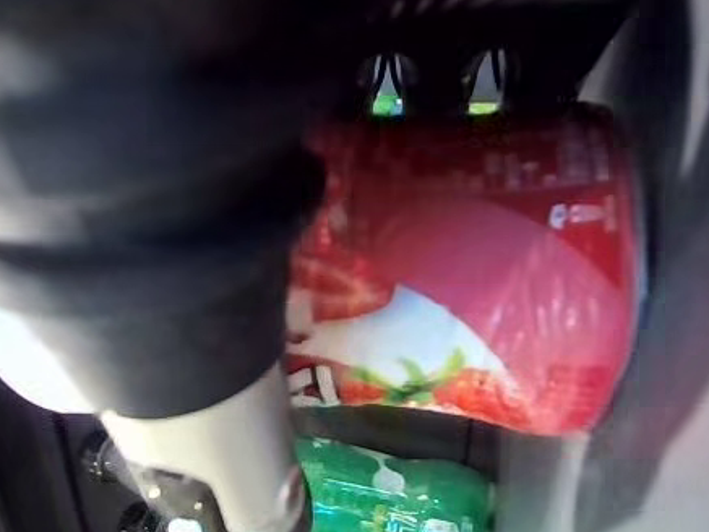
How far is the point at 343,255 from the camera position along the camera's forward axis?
89 mm

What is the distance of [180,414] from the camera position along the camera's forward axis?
2.66 inches

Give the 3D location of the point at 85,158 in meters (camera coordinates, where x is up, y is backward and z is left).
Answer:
(0.010, -0.045, 0.025)

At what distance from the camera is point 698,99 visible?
0.241 ft

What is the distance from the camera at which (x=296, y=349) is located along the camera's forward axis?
0.093 m

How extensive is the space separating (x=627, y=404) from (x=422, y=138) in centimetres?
6.3

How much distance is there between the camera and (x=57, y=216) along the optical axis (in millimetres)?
49

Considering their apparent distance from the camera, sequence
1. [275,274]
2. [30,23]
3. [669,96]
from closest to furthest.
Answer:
[30,23] < [275,274] < [669,96]

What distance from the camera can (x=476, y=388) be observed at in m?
0.088

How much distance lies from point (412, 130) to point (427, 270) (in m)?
0.027

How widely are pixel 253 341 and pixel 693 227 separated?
6.4 centimetres

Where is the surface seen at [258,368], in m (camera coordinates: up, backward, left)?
(-0.015, -0.070, 0.014)

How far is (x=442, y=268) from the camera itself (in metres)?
0.087

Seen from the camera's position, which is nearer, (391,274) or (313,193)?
(313,193)

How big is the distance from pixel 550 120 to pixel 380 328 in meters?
0.048

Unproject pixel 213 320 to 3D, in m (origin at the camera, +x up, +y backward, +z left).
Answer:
(-0.007, -0.060, 0.018)

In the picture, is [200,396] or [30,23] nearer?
[30,23]

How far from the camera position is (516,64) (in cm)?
9.1

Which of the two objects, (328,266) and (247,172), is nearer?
(247,172)

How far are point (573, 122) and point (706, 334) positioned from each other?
4.3 cm

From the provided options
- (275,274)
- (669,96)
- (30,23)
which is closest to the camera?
(30,23)

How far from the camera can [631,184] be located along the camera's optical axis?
0.085 meters

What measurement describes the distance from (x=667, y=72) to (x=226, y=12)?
0.247ft
